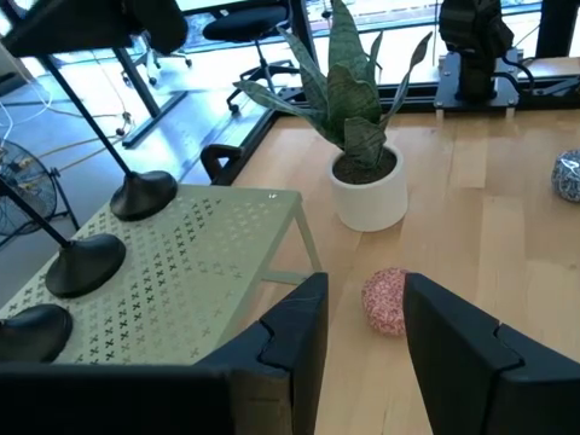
* **nearer to lens (the point at (x=61, y=125) / the point at (x=511, y=268)):** point at (x=511, y=268)
* **nearer to lens (the point at (x=141, y=299) / the point at (x=517, y=355)):** point at (x=517, y=355)
* **nearer to lens (the point at (x=162, y=271) / the point at (x=341, y=352)):** point at (x=162, y=271)
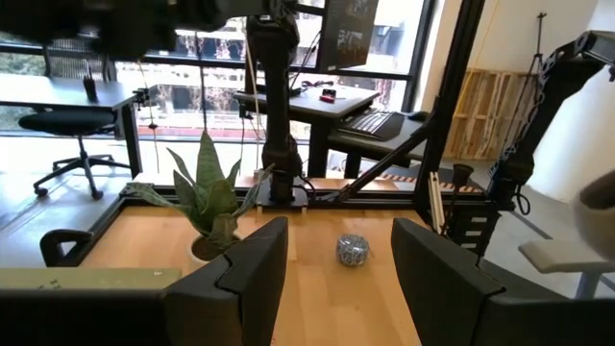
* **nearer to lens (the point at (x=322, y=33) / the point at (x=503, y=252)):** point at (x=322, y=33)
* **nearer to lens (the point at (x=492, y=84) / the point at (x=114, y=158)):** point at (x=114, y=158)
* **nearer to lens (the point at (x=335, y=304) / the point at (x=175, y=138)):** point at (x=335, y=304)
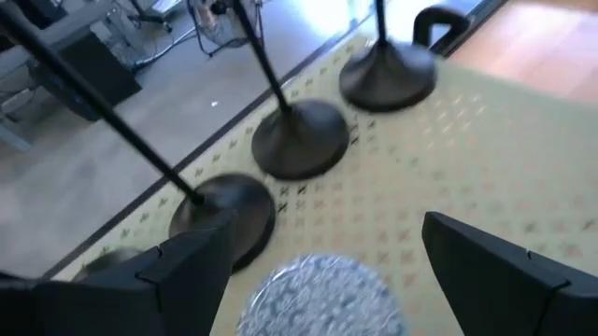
* **nearer to lens (the point at (x=143, y=162) / the point at (x=409, y=189)):** point at (x=409, y=189)
* **nearer to lens (the point at (x=78, y=137) / the point at (x=474, y=25)):** point at (x=474, y=25)
* **nearer to lens (the point at (x=283, y=107) / the point at (x=392, y=240)):** point at (x=392, y=240)
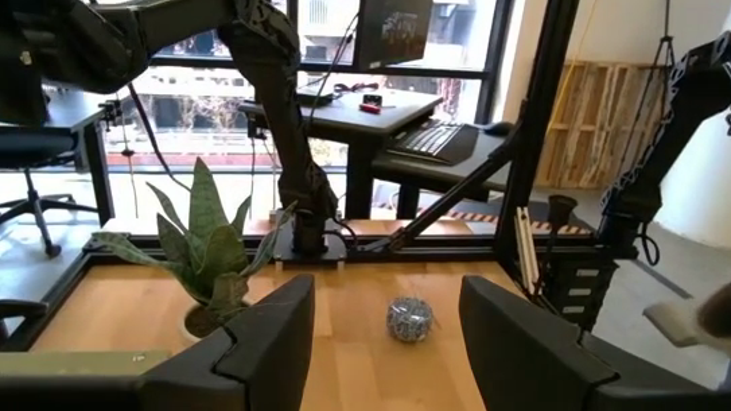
* **nearer to lens (the point at (x=319, y=213) / the point at (x=228, y=77)):** point at (x=319, y=213)
* **nearer to lens (the point at (x=692, y=100) / the point at (x=54, y=360)):** point at (x=54, y=360)
* **nearer to lens (the point at (x=12, y=213) / the point at (x=728, y=396)):** point at (x=728, y=396)
